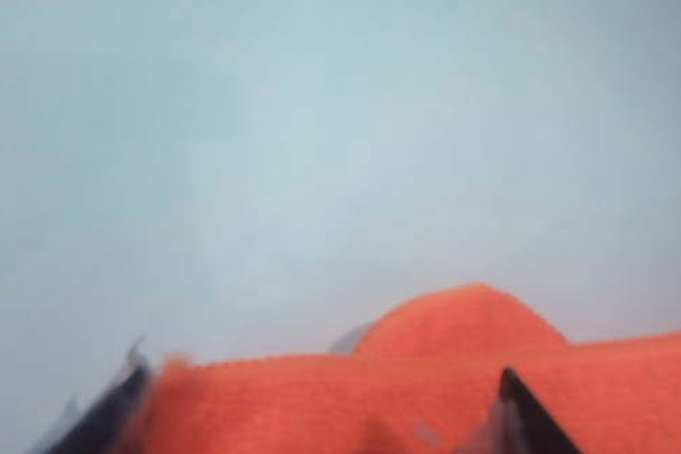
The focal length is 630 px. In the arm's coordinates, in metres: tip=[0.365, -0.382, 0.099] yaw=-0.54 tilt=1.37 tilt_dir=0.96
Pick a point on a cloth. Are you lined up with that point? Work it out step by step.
Cloth: at (342, 403)
Going straight down, the gripper lands: below the picture
Error right in the picture ≈ 0.015 m
Error up in the picture ≈ 0.020 m
Picture right, in the arm's axes = (cos(yaw), sin(yaw)) = (cos(-0.54), sin(-0.54)) = (0.858, -0.514)
Picture up, in the arm's axes = (-sin(yaw), cos(yaw)) = (0.514, 0.858)
Move = error right × picture right + error up × picture up = 0.015 × (0.858, -0.514) + 0.020 × (0.514, 0.858) = (0.023, 0.009) m
Goal = tip + move = (0.365, -0.382) + (0.023, 0.009) = (0.388, -0.373) m
Distance to move = √(0.023² + 0.009²) = 0.025 m
Lined up (within 0.02 m)? 0.025 ≥ 0.02, so no
